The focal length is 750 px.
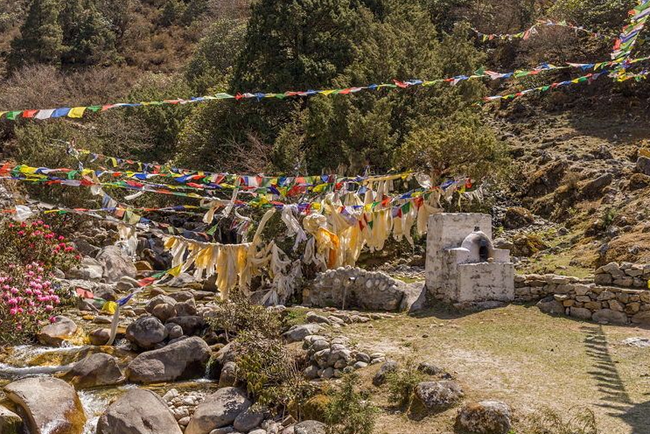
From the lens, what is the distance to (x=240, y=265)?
46.7 feet

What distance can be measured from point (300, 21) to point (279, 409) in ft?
59.4

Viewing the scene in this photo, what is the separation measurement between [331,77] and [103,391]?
1544cm

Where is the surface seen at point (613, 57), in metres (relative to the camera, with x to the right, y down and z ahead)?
(4.63, -2.56, 12.12)

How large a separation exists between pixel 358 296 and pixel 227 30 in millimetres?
27605

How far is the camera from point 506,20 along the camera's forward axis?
33638mm

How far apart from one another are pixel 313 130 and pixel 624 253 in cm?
976

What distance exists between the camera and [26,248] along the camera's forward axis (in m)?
17.9

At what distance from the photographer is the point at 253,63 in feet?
84.6

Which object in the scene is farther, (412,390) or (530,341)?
(530,341)

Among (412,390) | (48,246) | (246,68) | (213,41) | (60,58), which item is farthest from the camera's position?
(60,58)

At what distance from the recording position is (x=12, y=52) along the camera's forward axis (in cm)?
4567

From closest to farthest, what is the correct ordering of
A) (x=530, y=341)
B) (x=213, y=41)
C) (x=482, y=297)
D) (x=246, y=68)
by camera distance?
(x=530, y=341)
(x=482, y=297)
(x=246, y=68)
(x=213, y=41)

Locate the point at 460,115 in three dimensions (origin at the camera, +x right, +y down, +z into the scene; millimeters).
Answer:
(3808, -2864, 21091)

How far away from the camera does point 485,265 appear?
13163 mm

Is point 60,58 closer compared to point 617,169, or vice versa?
point 617,169

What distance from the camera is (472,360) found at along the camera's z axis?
10296 mm

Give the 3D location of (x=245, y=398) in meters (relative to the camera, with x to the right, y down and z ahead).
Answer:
(-1.11, 2.53, 10.38)

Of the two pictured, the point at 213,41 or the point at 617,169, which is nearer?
the point at 617,169

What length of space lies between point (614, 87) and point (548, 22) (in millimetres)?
6931

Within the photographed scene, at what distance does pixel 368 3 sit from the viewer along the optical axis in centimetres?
2856

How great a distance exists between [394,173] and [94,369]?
1035 centimetres

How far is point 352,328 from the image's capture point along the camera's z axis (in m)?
12.6
